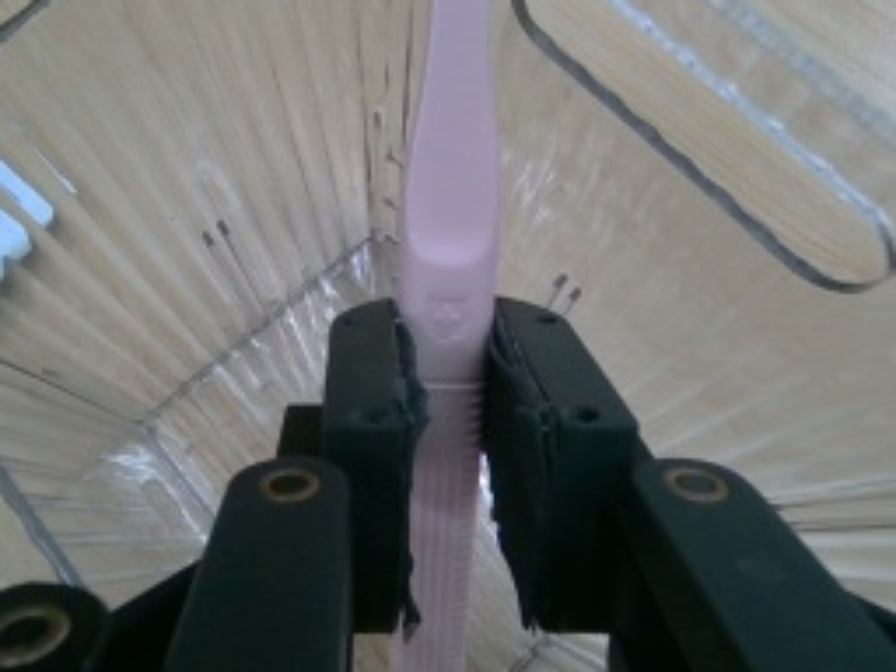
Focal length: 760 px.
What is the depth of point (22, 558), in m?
0.170
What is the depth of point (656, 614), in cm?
6.9
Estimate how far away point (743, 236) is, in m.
0.188
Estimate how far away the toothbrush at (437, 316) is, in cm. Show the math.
True size: about 1.2 cm
Opposite edges: (399, 314), (490, 319)
Apparent size = sqrt((490 - 399)^2 + (319 - 314)^2) = 91 px
Depth = focal length * true size / apparent size = 760 * 1.2 / 91 = 10.0 cm
